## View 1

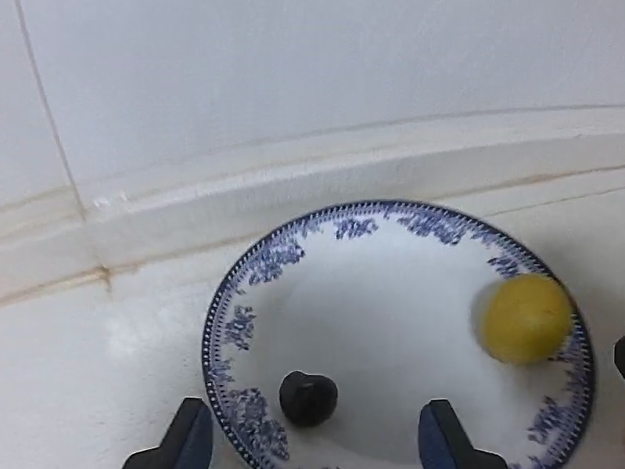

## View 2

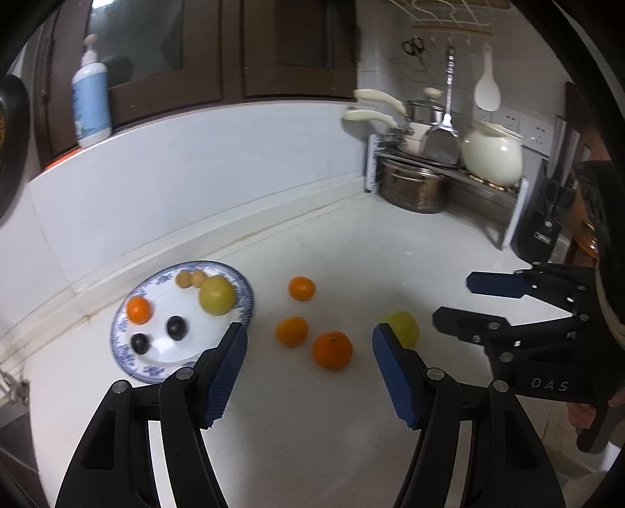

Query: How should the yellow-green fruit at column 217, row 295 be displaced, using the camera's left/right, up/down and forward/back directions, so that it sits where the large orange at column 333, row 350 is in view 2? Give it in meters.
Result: right: 0.132 / down: 0.046 / back: 0.049
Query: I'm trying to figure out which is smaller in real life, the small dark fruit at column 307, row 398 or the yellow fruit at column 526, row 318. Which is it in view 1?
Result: small dark fruit
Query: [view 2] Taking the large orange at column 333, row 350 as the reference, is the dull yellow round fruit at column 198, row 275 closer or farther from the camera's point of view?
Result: farther
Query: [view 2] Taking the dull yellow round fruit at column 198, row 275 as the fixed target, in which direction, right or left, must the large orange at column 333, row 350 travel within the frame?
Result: left
